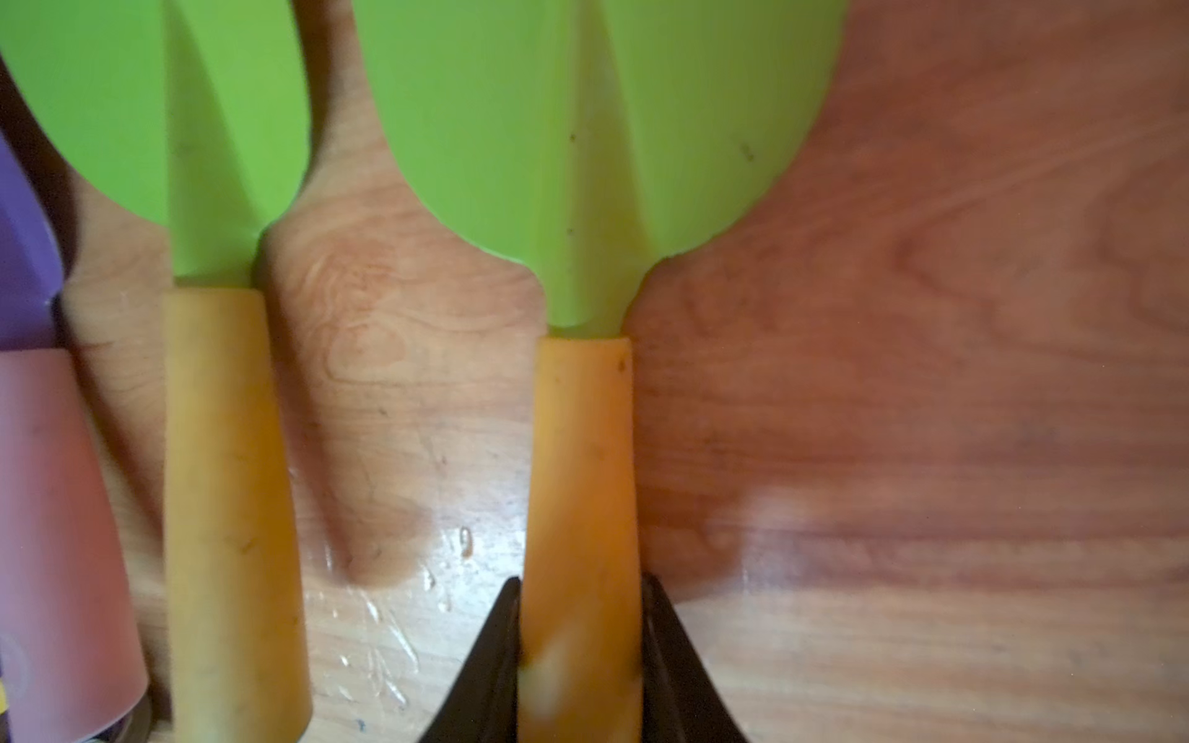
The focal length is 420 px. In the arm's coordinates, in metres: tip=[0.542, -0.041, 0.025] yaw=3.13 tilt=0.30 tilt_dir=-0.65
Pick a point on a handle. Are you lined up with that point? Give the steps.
Handle: at (233, 563)
Going straight down, the gripper lands at: (584, 600)
Error right in the image ≈ -0.075 m
Error up in the image ≈ 0.009 m
Image right, in the arm's axes = (cos(yaw), sin(yaw)) = (cos(3.13), sin(3.13)) = (-1.000, 0.012)
Image up, in the arm's axes = (-sin(yaw), cos(yaw)) = (-0.012, -1.000)
Move = error right × image right + error up × image up = -0.075 × (-1.000, 0.012) + 0.009 × (-0.012, -1.000) = (0.075, -0.010) m
Target = tip + move = (0.542, -0.041) + (0.075, -0.010) = (0.617, -0.051) m
Distance to move = √(0.075² + (-0.010)²) = 0.076 m
Lined up (within 0.02 m)? 0.076 ≥ 0.02, so no
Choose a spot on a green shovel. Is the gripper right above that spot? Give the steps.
Green shovel: at (592, 130)
Going straight down, the gripper lands at: (584, 600)
Error right in the image ≈ 0.002 m
Error up in the image ≈ 0.089 m
Image right, in the arm's axes = (cos(yaw), sin(yaw)) = (cos(3.13), sin(3.13)) = (-1.000, 0.012)
Image up, in the arm's axes = (-sin(yaw), cos(yaw)) = (-0.012, -1.000)
Move = error right × image right + error up × image up = 0.002 × (-1.000, 0.012) + 0.089 × (-0.012, -1.000) = (-0.003, -0.089) m
Target = tip + move = (0.542, -0.041) + (-0.003, -0.089) = (0.539, -0.130) m
Distance to move = √((-0.003)² + (-0.089)²) = 0.089 m
Lined up (within 0.02 m)? 0.089 ≥ 0.02, so no
